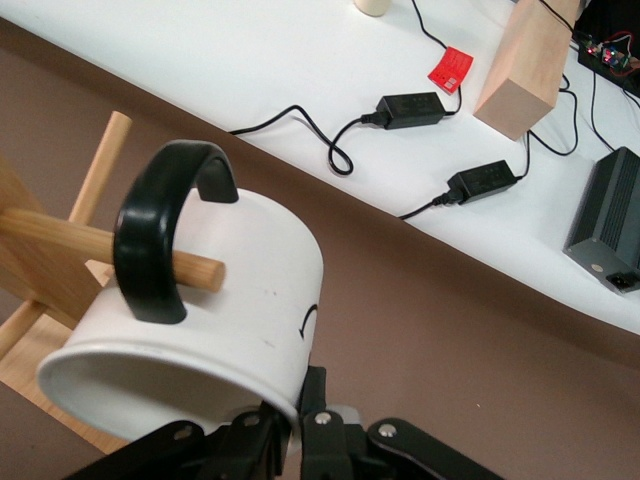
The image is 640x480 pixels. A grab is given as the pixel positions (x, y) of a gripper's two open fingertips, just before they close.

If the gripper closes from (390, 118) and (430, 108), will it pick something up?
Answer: No

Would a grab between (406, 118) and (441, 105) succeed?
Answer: No

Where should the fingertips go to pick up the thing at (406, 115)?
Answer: [[394, 93], [427, 133]]

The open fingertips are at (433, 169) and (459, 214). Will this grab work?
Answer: No

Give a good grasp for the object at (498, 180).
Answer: [[460, 169], [481, 205]]

